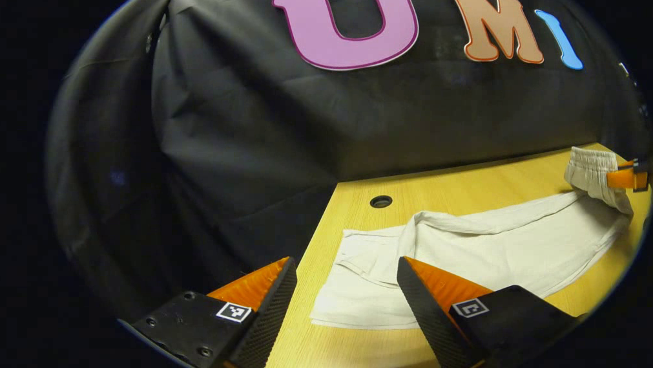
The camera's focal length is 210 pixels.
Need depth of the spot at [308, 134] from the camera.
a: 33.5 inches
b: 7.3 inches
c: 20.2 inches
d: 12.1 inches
c
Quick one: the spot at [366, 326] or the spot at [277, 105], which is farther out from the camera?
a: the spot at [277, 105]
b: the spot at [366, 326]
a
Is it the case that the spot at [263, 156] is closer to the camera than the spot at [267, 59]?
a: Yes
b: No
b
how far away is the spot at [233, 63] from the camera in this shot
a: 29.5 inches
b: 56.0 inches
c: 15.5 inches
c
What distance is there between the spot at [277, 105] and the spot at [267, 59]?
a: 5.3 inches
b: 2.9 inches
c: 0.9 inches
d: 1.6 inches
a
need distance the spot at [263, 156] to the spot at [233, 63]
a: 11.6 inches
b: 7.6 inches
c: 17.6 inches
a
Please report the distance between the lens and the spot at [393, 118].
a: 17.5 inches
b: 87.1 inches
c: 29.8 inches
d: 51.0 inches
a
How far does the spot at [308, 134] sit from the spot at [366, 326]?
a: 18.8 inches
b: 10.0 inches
a
